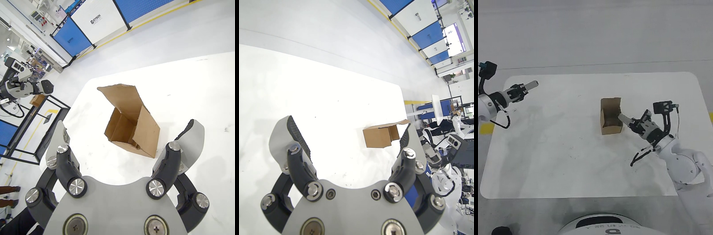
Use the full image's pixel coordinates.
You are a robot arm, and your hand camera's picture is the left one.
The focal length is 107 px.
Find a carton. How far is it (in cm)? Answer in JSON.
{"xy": [129, 125], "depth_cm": 31.5}
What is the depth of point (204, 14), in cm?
133.2
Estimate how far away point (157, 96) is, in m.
0.34
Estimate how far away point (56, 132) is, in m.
0.11
